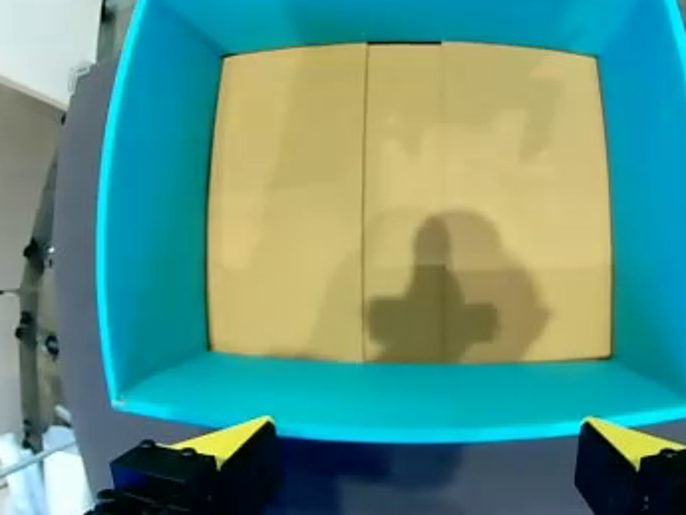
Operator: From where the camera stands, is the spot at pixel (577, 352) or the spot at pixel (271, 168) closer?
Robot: spot at pixel (577, 352)
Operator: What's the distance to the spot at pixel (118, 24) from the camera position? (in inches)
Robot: 51.2
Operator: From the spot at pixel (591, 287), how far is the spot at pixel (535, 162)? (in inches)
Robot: 4.6
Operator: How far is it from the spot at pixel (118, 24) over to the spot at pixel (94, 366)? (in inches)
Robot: 58.7
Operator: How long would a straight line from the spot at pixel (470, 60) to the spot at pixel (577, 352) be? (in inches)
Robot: 10.6
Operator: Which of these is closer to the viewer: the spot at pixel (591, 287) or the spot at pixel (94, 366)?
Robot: spot at pixel (591, 287)
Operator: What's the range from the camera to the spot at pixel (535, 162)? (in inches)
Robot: 12.4
